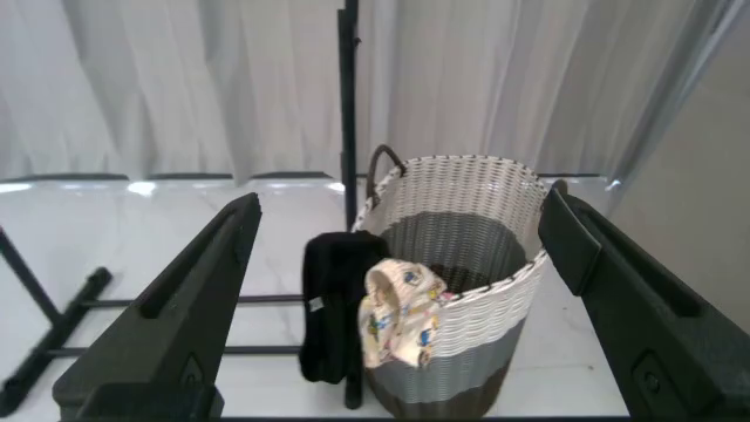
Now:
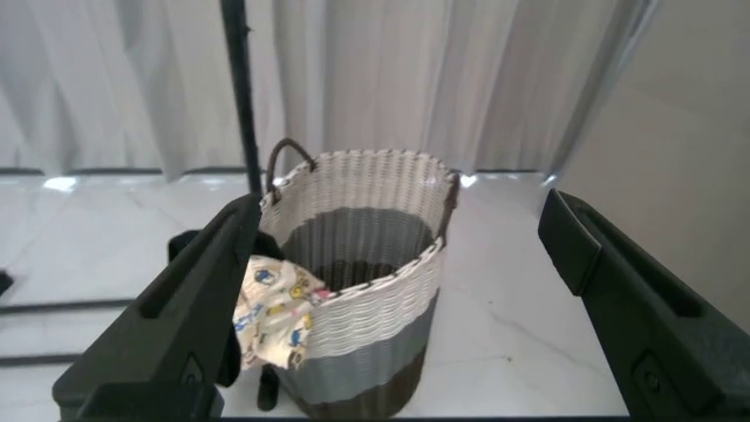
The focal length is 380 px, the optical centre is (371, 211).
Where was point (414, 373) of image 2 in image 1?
[500, 377]
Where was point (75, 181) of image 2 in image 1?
[154, 185]
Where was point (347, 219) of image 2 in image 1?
[428, 223]
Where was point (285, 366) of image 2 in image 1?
[415, 364]
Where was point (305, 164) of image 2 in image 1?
[396, 169]
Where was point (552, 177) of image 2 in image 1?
[616, 182]
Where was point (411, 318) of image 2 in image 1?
[515, 322]
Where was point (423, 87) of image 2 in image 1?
[486, 92]
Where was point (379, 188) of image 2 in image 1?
[460, 192]
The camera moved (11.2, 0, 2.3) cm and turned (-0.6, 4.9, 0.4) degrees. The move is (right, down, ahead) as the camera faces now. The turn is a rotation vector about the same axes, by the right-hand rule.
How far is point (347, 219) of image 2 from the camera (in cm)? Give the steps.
Match in image 1: (428, 223)
Lens distortion: small
With the camera's turn undone = (428, 223) rotated by (0.6, -4.9, -0.4) degrees = (395, 219)
Shift in x = 395 - 347 = 48 px
Pixels from centre = 395 - 371 = 24 px
Depth = (focal length × move right - pixels from centre × move ahead) / shift = (380 × 11.2 - 24 × 2.3) / 48 = (4256 - 55.2) / 48 = 4200.8 / 48 = 87.5 cm
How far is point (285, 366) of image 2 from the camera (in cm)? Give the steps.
Match in image 1: (415, 364)
Lens distortion: small
With the camera's turn undone = (415, 364) rotated by (0.6, -4.9, -0.4) degrees = (383, 358)
Shift in x = 383 - 285 = 98 px
Pixels from centre = 383 - 371 = 12 px
Depth = (focal length × move right - pixels from centre × move ahead) / shift = (380 × 11.2 - 12 × 2.3) / 98 = (4256 - 27.6) / 98 = 4228.4 / 98 = 43.1 cm
